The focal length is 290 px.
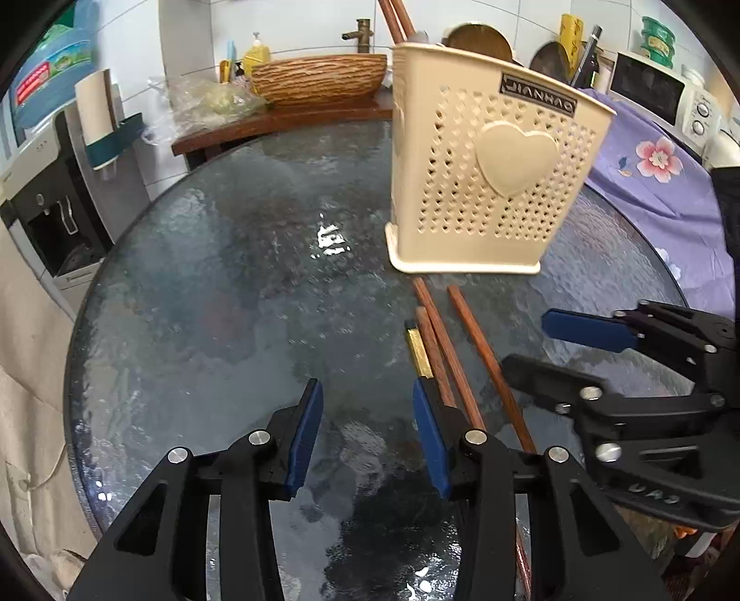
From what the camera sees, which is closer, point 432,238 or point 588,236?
point 432,238

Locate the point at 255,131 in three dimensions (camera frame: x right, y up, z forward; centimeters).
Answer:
(-27.2, 42.6, 53.6)

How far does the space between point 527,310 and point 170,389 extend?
0.255 metres

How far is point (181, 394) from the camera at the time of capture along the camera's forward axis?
143 mm

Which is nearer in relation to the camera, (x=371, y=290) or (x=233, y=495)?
(x=233, y=495)

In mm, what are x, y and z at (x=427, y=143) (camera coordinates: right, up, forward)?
(30, 87, 127)

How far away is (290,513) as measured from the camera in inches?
4.29

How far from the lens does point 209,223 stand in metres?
0.252

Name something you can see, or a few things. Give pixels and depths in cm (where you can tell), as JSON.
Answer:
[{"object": "microwave", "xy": [666, 93]}, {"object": "gold band", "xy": [419, 349]}, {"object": "cream perforated utensil holder", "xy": [490, 171], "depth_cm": 13.9}, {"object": "water dispenser", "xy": [46, 208]}, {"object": "purple floral cloth", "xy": [657, 176]}, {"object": "wooden basin", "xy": [319, 79], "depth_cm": 49.0}]

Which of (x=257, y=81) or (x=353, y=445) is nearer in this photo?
(x=353, y=445)

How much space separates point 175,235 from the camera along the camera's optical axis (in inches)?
9.53

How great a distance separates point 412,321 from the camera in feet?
0.597

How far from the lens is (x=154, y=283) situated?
0.653ft

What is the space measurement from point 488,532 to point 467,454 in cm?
3.0

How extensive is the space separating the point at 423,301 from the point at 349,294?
50 mm

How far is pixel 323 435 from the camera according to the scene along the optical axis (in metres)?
0.136

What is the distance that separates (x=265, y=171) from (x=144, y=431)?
32.5 centimetres

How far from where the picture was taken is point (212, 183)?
312 millimetres
